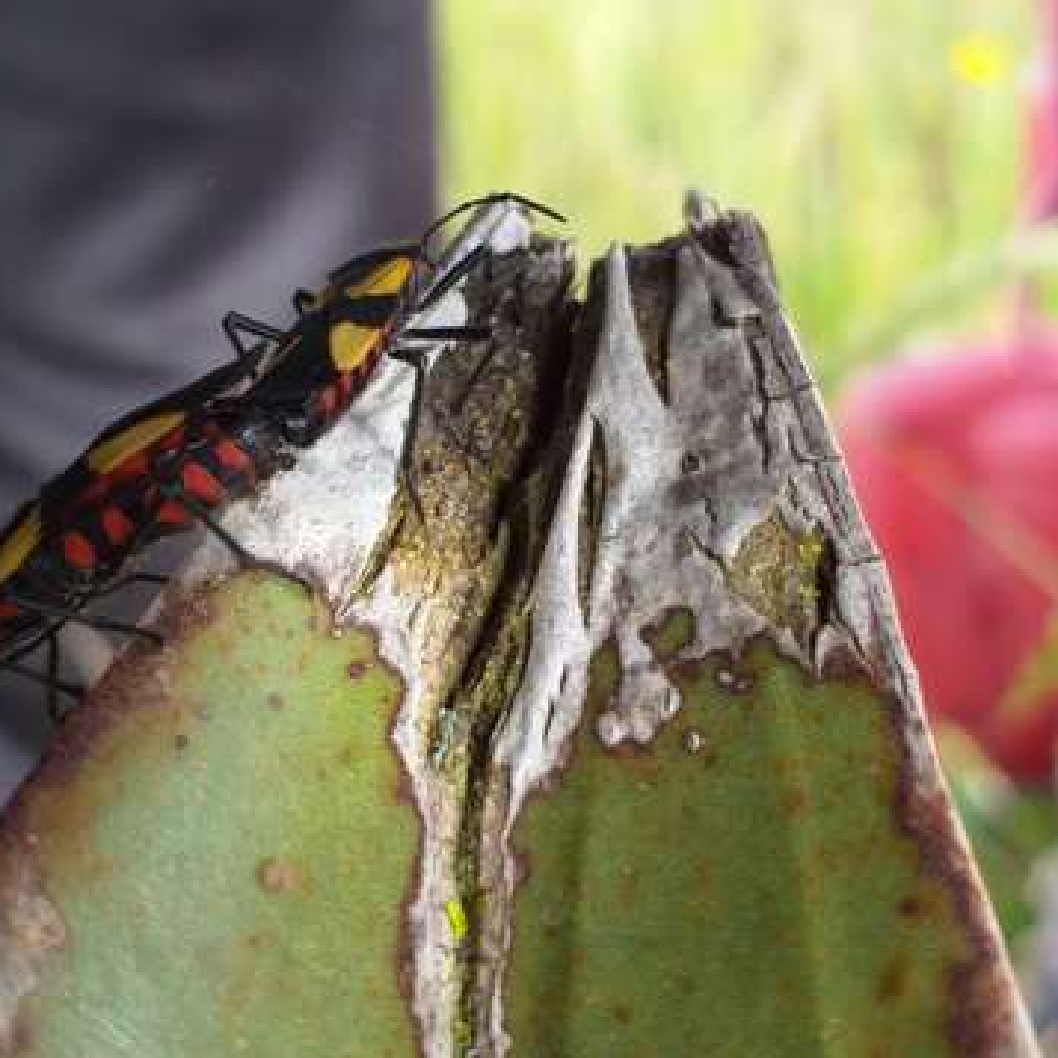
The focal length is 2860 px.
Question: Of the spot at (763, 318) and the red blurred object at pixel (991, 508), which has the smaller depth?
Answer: the spot at (763, 318)

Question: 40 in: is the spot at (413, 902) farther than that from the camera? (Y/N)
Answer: N

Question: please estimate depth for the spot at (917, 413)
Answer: approx. 177.1 cm

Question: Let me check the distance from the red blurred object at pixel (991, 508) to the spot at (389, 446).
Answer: approx. 111.8 cm

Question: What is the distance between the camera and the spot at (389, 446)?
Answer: approx. 58.8 cm

